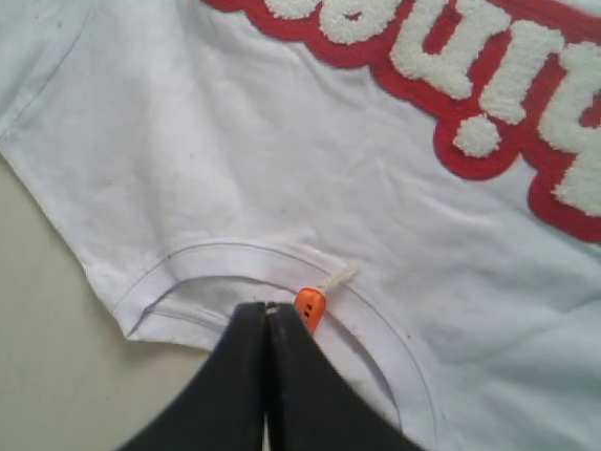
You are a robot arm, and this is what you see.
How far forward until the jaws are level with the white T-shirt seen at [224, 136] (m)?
0.189 metres
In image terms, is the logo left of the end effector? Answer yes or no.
no
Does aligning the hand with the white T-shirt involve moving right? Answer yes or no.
no
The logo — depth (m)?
0.243 metres
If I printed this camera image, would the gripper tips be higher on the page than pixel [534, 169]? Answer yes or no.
no
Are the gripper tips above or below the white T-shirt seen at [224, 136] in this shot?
below
